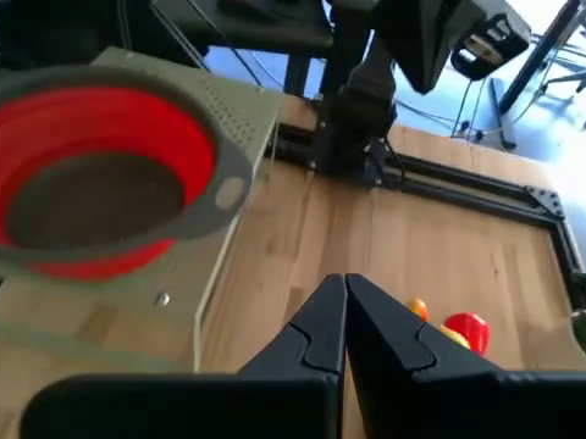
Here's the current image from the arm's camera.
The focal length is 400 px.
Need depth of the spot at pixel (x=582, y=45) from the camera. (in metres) The depth is 2.881 m.
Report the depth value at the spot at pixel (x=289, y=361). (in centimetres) I'd say 6.0 cm.
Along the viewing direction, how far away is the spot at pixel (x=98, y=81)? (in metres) 0.345 m, roughly.
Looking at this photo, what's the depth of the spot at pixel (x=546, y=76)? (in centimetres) 283.6 cm or so.
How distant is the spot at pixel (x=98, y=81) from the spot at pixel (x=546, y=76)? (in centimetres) About 337.0 cm apart.
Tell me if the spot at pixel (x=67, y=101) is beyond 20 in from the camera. no
